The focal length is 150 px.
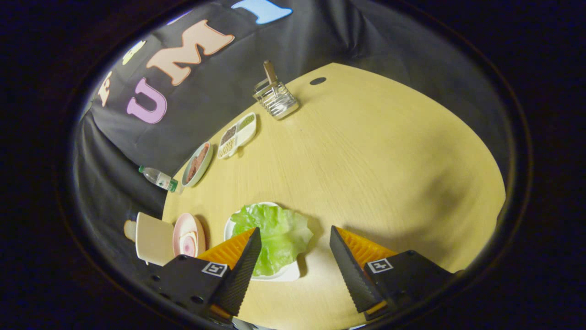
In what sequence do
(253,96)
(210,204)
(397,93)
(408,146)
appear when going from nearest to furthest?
(408,146)
(397,93)
(253,96)
(210,204)

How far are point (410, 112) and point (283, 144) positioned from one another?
0.267 metres

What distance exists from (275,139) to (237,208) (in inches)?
7.61

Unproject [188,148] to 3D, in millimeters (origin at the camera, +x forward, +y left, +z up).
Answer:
(753, 678, 159)

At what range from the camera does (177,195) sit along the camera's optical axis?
0.537 metres

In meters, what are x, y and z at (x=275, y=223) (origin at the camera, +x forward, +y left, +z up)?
(0.185, 0.029, -0.079)

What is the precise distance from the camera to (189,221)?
1.055ft

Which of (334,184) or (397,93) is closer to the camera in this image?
(334,184)

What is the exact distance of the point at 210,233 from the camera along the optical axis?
0.923ft

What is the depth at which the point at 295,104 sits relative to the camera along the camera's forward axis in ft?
1.132

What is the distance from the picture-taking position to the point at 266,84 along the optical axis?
33.9 centimetres

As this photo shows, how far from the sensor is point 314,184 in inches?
8.67

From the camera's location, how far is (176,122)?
0.597m

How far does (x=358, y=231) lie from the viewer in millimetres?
149

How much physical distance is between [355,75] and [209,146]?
564 mm

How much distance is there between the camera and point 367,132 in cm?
21.8

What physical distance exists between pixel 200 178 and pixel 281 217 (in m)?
0.408

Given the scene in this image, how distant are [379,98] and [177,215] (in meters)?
0.782

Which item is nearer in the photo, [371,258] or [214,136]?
[371,258]

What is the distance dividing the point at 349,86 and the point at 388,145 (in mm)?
252

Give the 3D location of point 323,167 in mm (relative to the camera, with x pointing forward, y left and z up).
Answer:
(228, -41, 6)

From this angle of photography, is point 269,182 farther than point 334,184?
Yes

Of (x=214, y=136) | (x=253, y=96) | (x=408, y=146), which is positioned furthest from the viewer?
(x=214, y=136)
